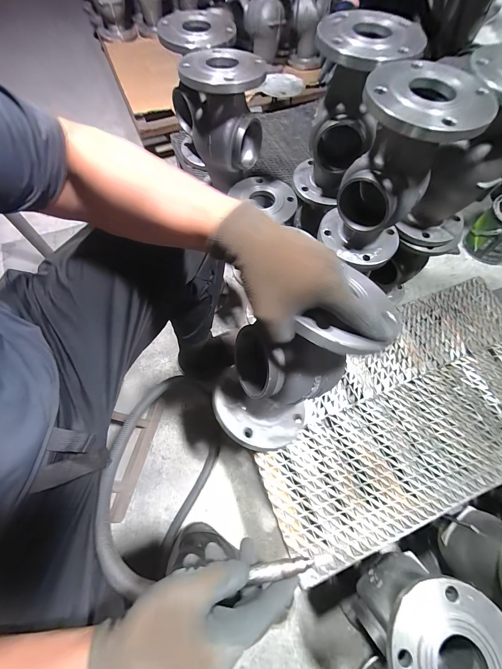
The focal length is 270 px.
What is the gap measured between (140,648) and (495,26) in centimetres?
129.7

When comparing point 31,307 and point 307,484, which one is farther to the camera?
point 307,484

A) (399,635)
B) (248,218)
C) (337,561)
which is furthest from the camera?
(337,561)

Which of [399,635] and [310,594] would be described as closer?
[399,635]

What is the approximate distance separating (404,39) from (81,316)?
65.7 centimetres

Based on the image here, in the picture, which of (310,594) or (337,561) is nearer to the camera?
(337,561)

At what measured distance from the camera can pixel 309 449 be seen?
515 mm

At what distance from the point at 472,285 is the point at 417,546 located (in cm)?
63.7

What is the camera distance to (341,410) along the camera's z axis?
0.547m

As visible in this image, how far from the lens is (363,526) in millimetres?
466

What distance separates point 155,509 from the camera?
641mm

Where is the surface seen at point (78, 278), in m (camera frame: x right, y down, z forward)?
(-0.235, -0.077, 0.366)

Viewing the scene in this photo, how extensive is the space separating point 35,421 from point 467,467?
70.4 centimetres

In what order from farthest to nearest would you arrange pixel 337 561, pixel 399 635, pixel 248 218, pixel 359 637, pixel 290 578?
pixel 359 637, pixel 337 561, pixel 399 635, pixel 290 578, pixel 248 218

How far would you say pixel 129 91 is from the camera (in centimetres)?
145.8

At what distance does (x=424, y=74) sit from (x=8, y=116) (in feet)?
1.779

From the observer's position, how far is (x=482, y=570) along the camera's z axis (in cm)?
44.7

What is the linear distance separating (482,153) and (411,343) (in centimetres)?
36.7

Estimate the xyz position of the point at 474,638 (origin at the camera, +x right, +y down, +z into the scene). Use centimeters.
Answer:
(29.6, 40.2, 34.8)

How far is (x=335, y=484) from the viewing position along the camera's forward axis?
492 mm

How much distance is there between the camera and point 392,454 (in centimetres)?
51.5

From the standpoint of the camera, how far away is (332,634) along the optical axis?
54.5cm

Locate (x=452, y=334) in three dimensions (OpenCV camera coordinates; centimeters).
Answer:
(47.3, -0.1, 62.5)
